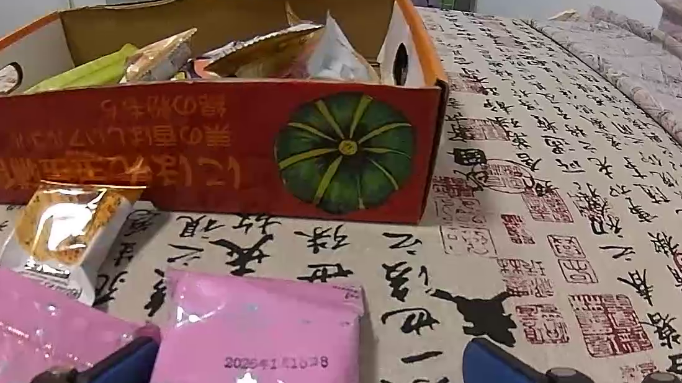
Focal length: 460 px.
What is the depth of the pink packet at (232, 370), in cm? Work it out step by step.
Real span: about 5.5 cm
Edge pixels: (155, 364), (361, 382)
Span in pixels = sqrt((361 - 155)^2 + (382 - 364)^2) = 207 px
Distance = focal length * real span / span in pixels = 460 * 5.5 / 207 = 12.2 cm
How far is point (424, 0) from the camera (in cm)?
105.6
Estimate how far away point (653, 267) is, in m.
0.185
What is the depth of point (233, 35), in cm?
36.9
